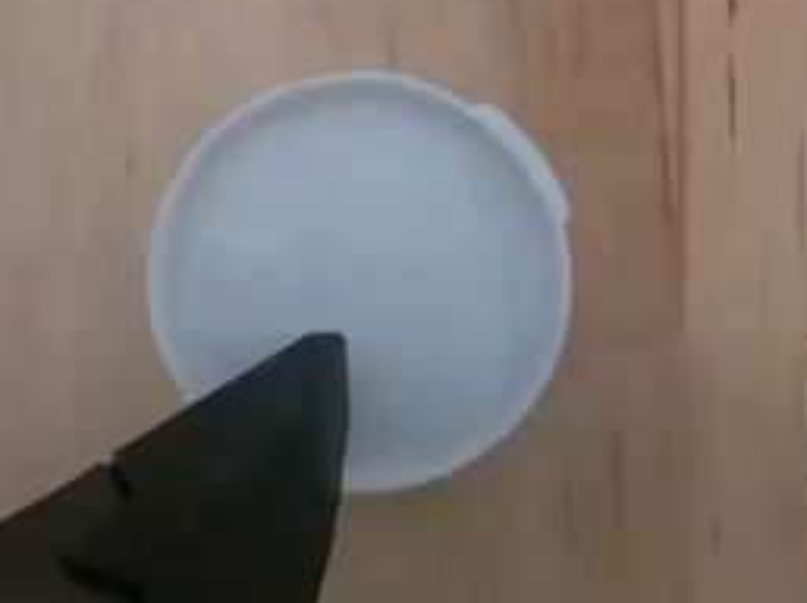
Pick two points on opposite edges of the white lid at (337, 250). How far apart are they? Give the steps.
True span ≈ 4.6 cm
Endpoints: (186, 163), (550, 374)
Span in the image = √((550 - 186)² + (374 - 163)²) = 421 px
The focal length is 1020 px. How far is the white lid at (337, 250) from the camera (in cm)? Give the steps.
Distance = focal length · true span / span in the image = 1020 · 4.6 / 421 = 11.1 cm
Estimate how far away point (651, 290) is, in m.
0.121
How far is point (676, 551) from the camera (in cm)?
11.6
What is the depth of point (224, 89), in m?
0.116
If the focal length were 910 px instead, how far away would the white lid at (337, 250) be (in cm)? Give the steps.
Distance = focal length · true span / span in the image = 910 · 4.6 / 421 = 9.9 cm
